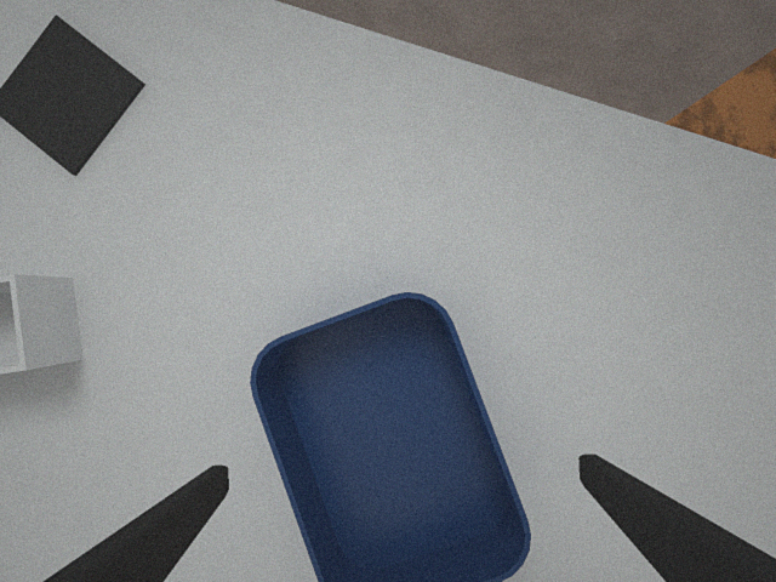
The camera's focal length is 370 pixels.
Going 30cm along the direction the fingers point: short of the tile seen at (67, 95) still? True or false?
false
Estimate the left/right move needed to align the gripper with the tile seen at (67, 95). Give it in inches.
9.3in left or so.
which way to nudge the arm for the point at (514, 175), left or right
For the point at (514, 175), it's right.
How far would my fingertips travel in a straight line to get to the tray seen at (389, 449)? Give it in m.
Around 0.153m, I'd say.
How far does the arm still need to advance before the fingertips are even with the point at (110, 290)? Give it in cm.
15.3cm ahead.
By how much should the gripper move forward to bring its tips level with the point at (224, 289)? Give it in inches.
5.9in more.
